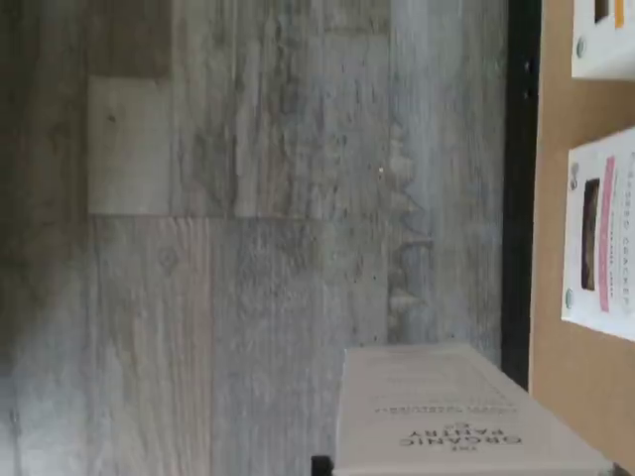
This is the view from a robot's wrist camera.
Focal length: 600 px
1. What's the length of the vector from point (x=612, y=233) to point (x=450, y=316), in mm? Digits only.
169
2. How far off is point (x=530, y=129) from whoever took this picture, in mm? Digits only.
454
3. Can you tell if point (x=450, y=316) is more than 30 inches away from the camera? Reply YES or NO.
NO
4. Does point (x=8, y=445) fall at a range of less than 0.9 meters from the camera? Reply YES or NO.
YES
